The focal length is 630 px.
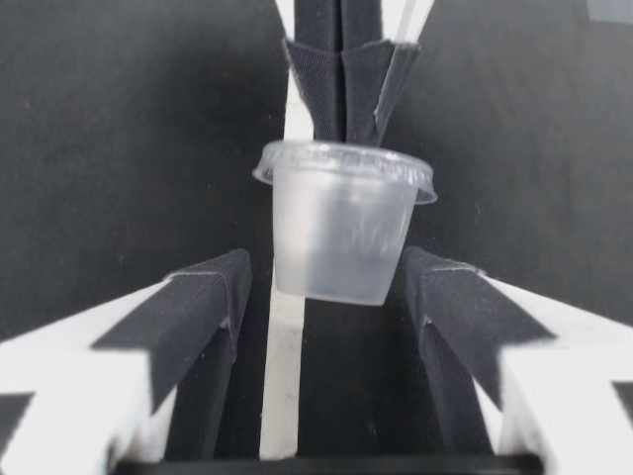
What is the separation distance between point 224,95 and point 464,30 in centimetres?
8.3

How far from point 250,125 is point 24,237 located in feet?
0.230

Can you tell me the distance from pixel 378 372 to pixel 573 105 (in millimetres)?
108

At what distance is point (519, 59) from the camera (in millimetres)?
207

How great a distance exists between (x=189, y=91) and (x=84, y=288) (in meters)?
0.067

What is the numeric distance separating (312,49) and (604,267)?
0.351ft

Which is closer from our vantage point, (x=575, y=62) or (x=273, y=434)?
(x=273, y=434)

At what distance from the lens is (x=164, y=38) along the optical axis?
199 mm

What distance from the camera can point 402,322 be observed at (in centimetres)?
16.9

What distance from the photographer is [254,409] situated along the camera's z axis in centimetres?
15.7

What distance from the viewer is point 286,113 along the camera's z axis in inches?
7.53

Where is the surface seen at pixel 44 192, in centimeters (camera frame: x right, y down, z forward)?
(-8.1, -1.2, 17.5)

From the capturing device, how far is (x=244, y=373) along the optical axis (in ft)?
0.526

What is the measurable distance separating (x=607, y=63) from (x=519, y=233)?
0.073 m

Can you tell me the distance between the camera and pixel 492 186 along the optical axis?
188 millimetres

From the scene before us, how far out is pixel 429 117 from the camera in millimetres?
196

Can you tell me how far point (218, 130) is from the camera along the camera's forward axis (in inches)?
7.38

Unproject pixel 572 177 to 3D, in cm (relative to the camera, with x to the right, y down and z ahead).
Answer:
(7.2, -1.7, 19.1)

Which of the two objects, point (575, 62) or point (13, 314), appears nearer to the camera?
point (13, 314)

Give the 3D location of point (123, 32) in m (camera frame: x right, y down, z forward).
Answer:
(-0.067, -0.064, 0.198)
